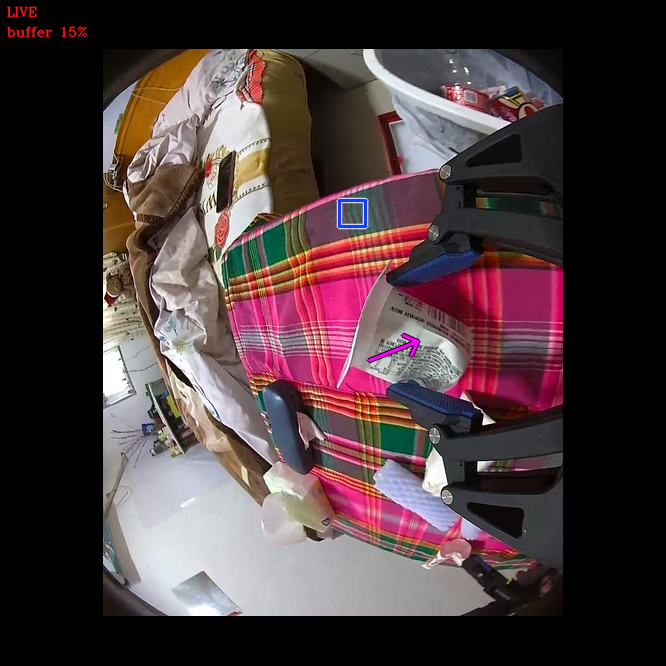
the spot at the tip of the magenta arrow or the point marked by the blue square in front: spot at the tip of the magenta arrow
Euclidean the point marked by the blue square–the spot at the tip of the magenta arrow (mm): 102
